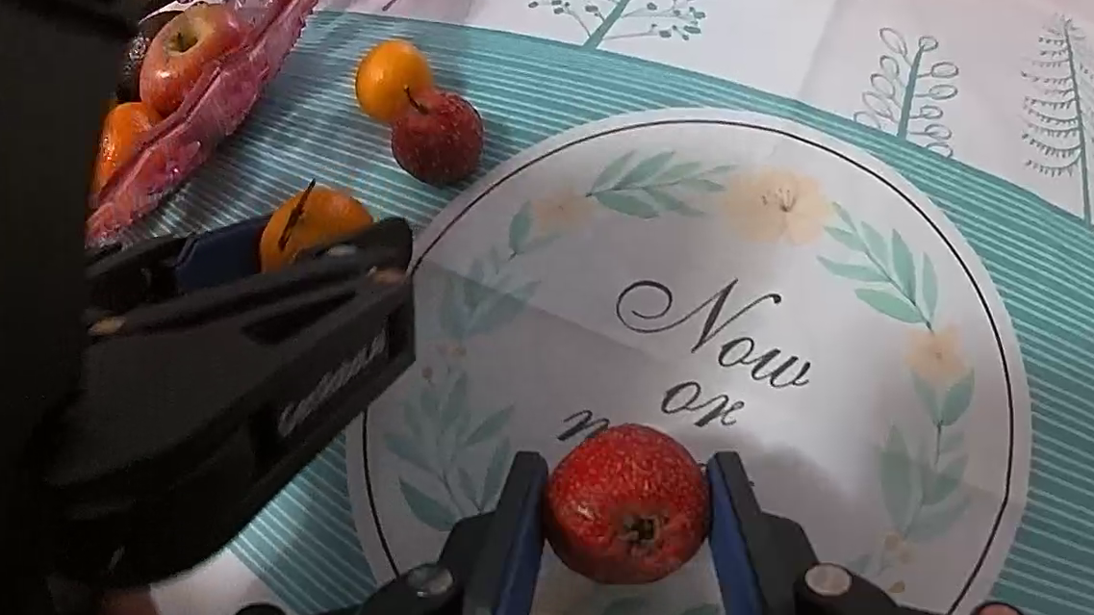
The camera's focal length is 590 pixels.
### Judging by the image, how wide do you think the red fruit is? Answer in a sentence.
A grasp on the red fruit requires a jaw opening of about 32mm.

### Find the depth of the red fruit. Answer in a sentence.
In this image, the depth of the red fruit is roughly 103mm.

